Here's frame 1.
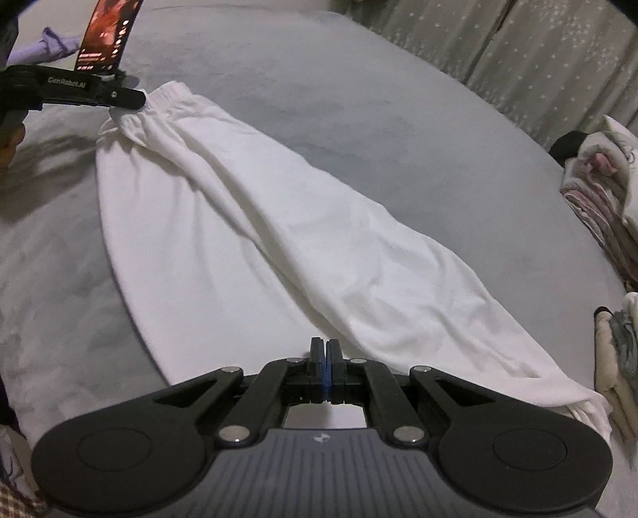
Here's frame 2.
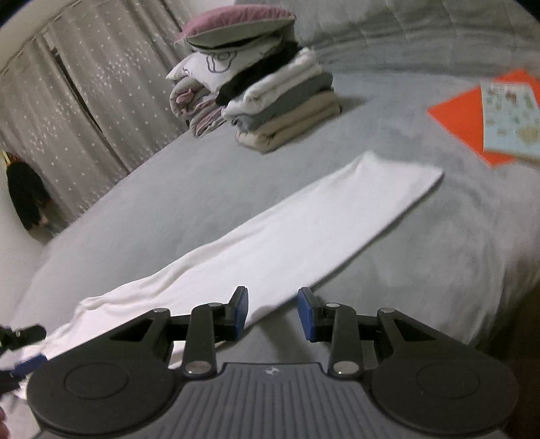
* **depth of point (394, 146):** 26.1 centimetres
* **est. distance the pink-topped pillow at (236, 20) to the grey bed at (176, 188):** 65.3 centimetres
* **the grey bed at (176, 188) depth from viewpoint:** 55.7 centimetres
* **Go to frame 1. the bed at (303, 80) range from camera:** 41.5 centimetres
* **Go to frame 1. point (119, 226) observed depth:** 17.4 centimetres
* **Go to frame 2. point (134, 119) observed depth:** 207.2 centimetres
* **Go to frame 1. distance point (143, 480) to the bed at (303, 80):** 52.2 centimetres
